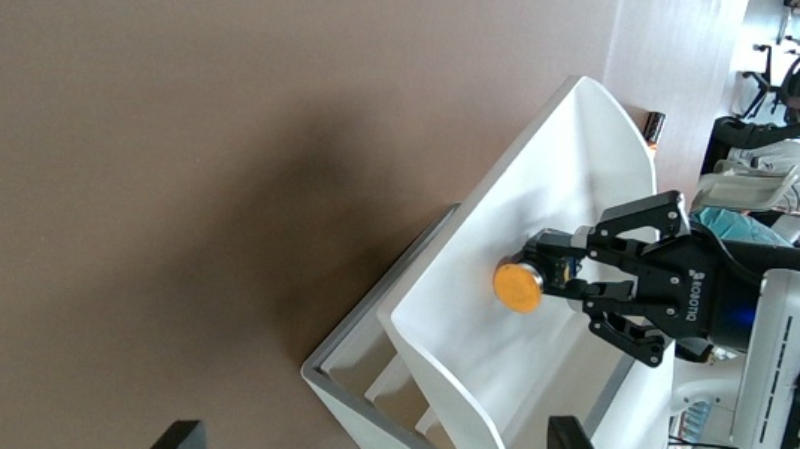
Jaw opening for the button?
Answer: 1.4 inches
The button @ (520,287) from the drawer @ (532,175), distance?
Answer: 3.3 inches
